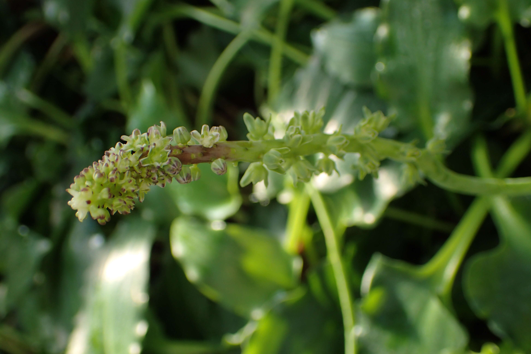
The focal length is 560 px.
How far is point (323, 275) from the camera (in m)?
0.115
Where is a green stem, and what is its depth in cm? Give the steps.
Location: (229, 28)
Opposite edges: (169, 7), (308, 55)
Span in the image = sqrt((308 - 169)^2 + (55 - 7)^2) = 147 px
Real span: about 3.6 cm
Depth = focal length * real span / span in the image = 560 * 3.6 / 147 = 13.7 cm
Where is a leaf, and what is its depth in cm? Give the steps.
Location: (232, 264)
Opposite edges: (170, 232), (292, 287)
Span in the image = sqrt((292 - 170)^2 + (287 - 232)^2) = 134 px
Real span: about 2.9 cm
Depth = focal length * real span / span in the image = 560 * 2.9 / 134 = 12.1 cm
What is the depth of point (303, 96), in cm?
12.0
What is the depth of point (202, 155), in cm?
5.5
